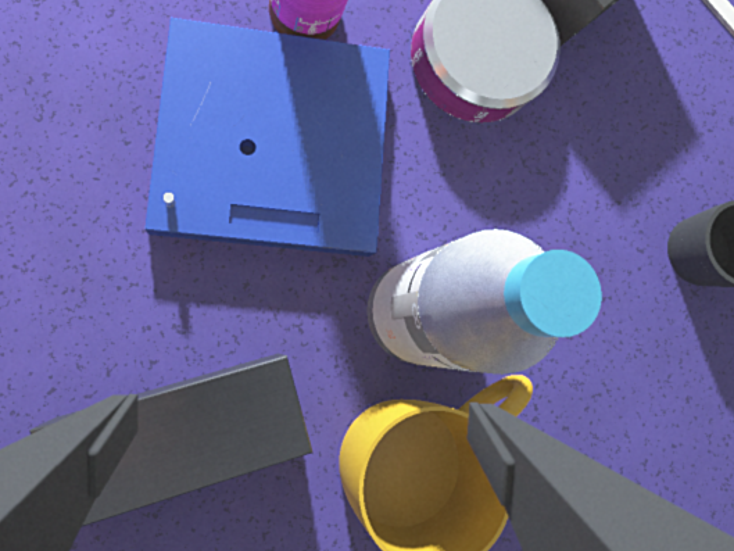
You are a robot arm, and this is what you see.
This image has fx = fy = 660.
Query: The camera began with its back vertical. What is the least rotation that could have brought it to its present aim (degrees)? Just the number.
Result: 76
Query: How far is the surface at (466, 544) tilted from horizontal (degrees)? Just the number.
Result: 90
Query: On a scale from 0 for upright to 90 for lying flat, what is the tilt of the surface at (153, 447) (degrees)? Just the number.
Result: 90
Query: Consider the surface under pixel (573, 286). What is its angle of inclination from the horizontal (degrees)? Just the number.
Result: 0
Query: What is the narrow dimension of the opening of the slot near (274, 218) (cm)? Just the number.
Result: 1.1
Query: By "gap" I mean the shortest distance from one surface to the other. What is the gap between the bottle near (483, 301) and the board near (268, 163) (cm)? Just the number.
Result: 1.3
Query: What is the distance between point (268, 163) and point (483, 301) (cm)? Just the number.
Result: 16.6
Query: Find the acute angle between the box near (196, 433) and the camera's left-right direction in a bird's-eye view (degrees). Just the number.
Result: 16
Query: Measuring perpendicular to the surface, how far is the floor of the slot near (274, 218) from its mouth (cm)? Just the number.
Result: 0.4
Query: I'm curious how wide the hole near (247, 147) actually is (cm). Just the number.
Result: 1.0
